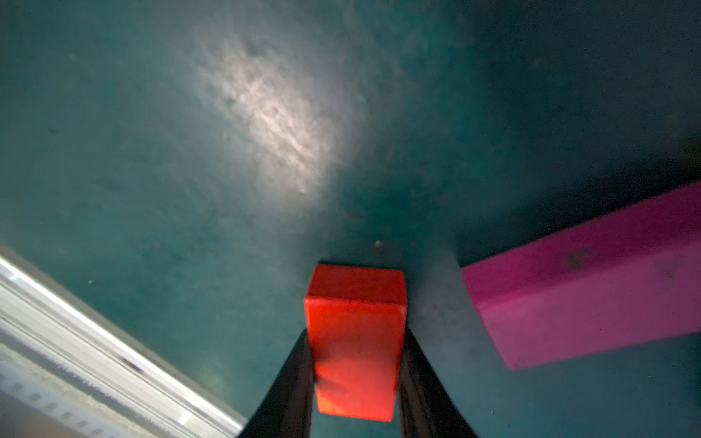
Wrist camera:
the red block at <356, 298> width estimate (m):
0.03
distance camera to the magenta block at <597, 288> (m):
0.06
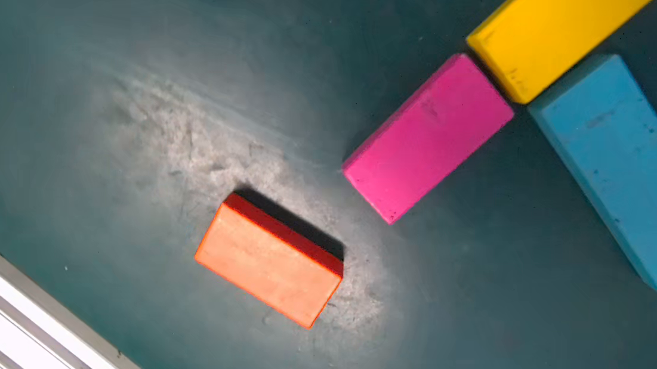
the magenta block at <452, 115> width estimate (m):
0.03
distance camera to the orange block at <249, 247> (m):
0.17
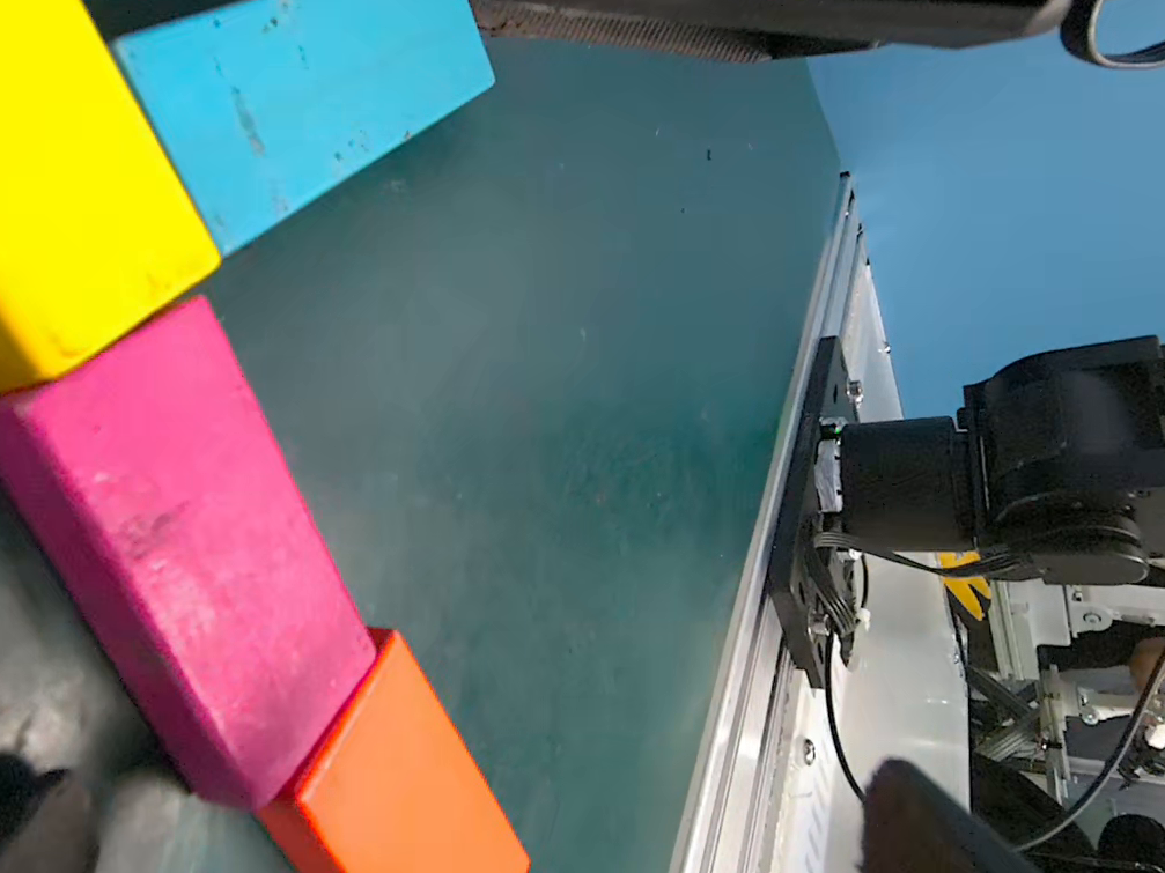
distance camera to the magenta block (m):
0.09
